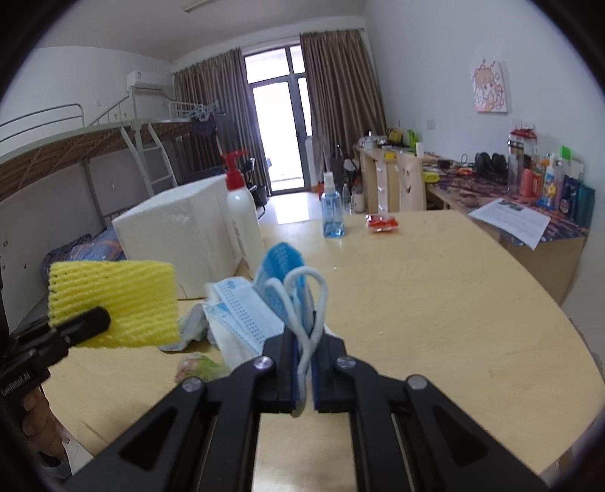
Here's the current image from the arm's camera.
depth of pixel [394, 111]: 2.41 meters
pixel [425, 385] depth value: 0.06 meters
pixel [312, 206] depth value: 3.04 meters
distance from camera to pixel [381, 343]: 0.23 meters
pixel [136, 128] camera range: 1.35 meters
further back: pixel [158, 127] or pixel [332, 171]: pixel [332, 171]
